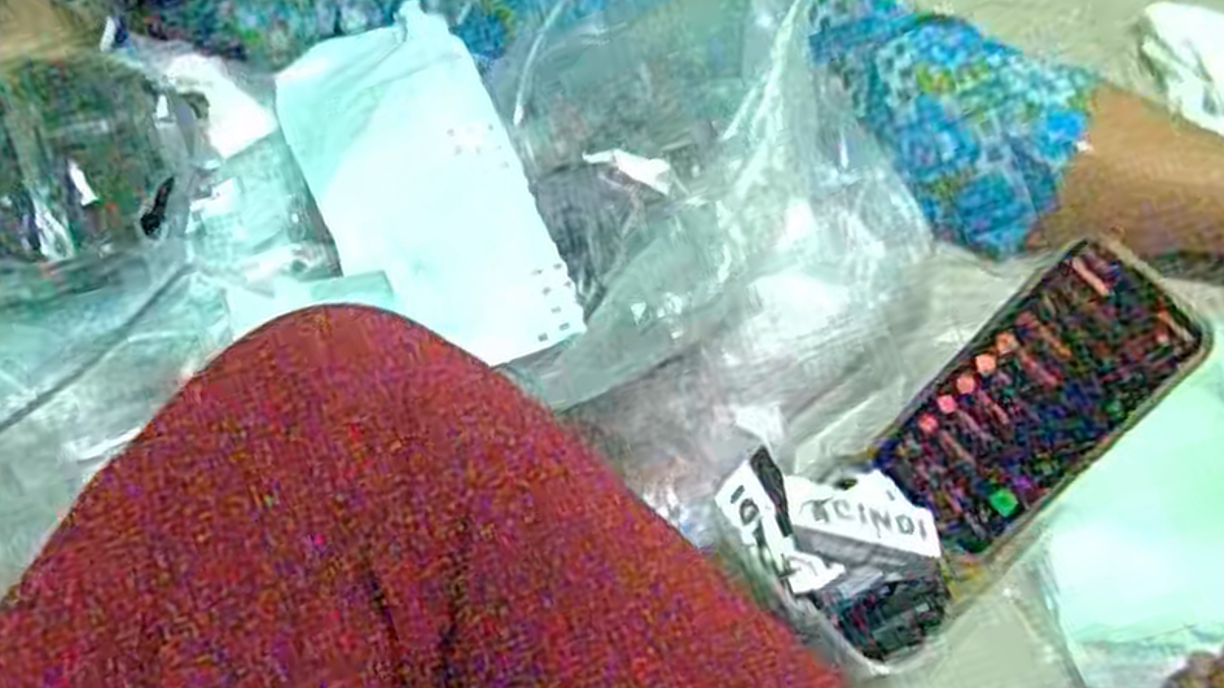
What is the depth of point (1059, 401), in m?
0.553
